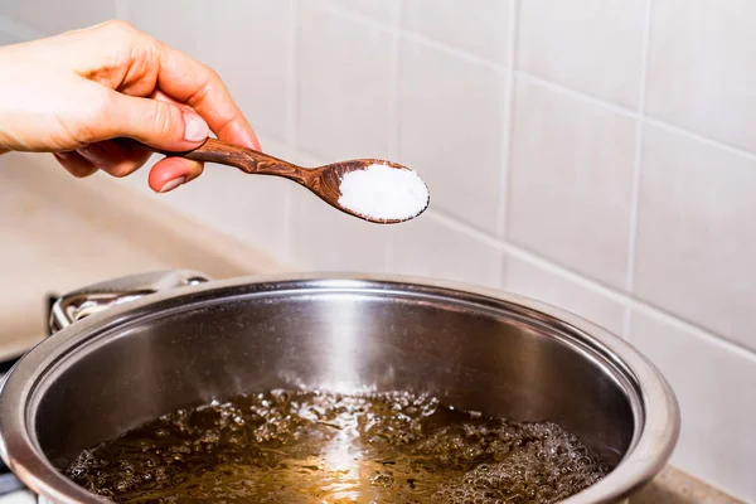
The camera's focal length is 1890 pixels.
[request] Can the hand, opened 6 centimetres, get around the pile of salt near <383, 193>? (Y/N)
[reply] Y
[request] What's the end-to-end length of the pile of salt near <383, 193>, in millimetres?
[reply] approximately 40 millimetres
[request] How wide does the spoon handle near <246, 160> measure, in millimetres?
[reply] approximately 10 millimetres
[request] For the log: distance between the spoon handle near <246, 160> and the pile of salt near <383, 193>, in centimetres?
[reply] approximately 6.3 centimetres
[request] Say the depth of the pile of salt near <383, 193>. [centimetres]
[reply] approximately 83.0 centimetres
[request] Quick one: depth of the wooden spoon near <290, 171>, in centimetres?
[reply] approximately 83.4 centimetres
